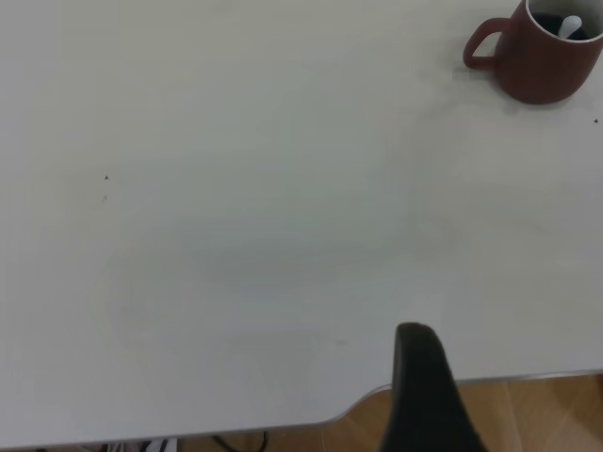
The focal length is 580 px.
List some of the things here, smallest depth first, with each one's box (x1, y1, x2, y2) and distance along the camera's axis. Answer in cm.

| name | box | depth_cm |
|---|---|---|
| dark red mug | [464, 0, 603, 104] | 53.4 |
| white spoon | [558, 15, 582, 40] | 54.0 |

